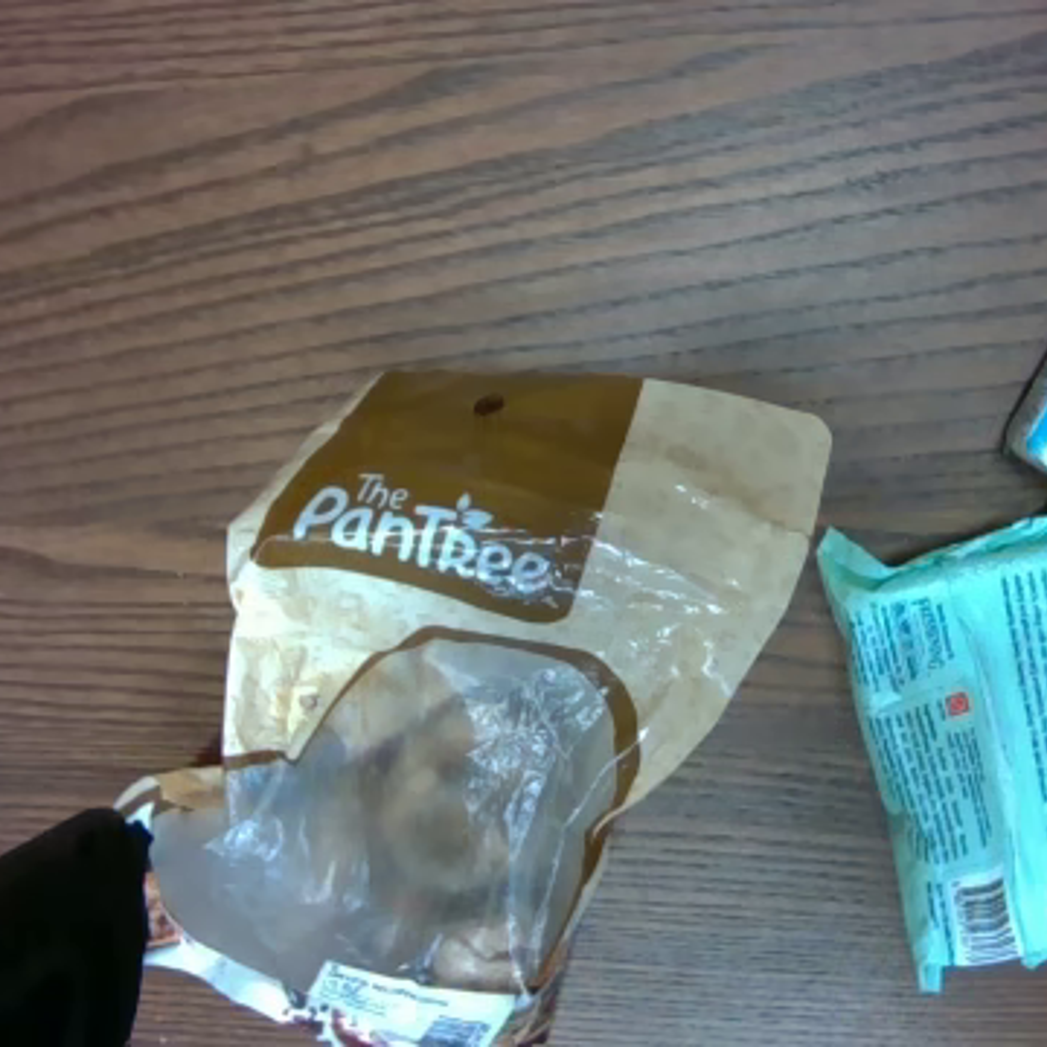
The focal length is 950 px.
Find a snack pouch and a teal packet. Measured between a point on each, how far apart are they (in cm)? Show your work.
Snack pouch: pixel (522, 539), depth ≈ 19.8 cm
Teal packet: pixel (1001, 638), depth ≈ 22.1 cm
Difference in the image plane ≈ 11.2 cm
Depth difference = 22.1 − 19.8 = 2.3 cm
Straight-line distance = √(difference in the image plane² + depth difference²) = √(11.2² + 2.3²) = 11.4 cm
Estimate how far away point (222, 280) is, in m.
0.26
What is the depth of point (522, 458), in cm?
20.5
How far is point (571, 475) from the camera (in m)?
0.20
